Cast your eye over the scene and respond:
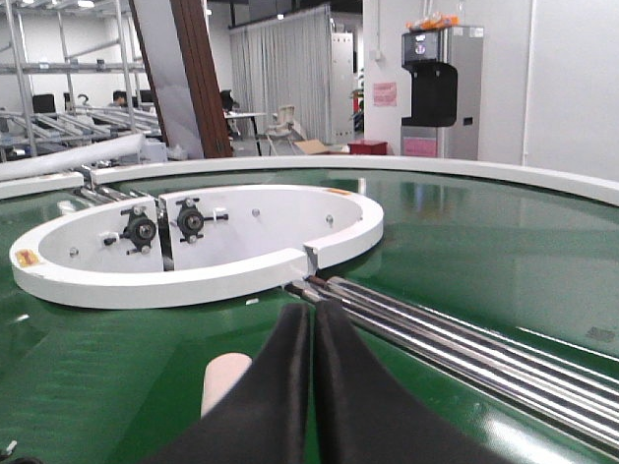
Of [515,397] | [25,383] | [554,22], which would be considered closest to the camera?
[515,397]

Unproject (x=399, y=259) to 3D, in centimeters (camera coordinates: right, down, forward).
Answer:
(14.2, 4.3, 77.1)

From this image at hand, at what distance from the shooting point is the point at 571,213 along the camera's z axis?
975 millimetres

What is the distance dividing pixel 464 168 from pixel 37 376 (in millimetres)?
1228

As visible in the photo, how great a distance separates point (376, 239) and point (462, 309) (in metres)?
0.242

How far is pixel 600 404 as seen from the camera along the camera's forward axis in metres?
0.409

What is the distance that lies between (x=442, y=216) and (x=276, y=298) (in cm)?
50.0

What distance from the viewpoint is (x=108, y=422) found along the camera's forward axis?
0.414 metres

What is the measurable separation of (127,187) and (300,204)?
62.6cm

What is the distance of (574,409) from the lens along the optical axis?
0.406 meters

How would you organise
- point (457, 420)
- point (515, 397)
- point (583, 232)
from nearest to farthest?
point (457, 420) < point (515, 397) < point (583, 232)

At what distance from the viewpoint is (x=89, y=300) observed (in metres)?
0.616

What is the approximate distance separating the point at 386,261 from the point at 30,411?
505mm

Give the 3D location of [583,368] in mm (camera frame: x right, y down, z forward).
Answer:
(255, 127, 461)

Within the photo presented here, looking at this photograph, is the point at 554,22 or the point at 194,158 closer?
the point at 194,158

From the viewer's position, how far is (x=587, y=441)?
1.213 feet

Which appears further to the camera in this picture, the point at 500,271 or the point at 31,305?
the point at 500,271

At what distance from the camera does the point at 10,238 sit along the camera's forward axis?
37.50 inches

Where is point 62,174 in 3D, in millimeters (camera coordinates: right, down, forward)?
(-758, -178, 1494)

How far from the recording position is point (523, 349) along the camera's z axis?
49.9cm

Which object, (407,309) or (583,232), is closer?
(407,309)

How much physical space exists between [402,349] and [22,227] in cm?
88.9

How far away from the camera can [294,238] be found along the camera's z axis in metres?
1.128
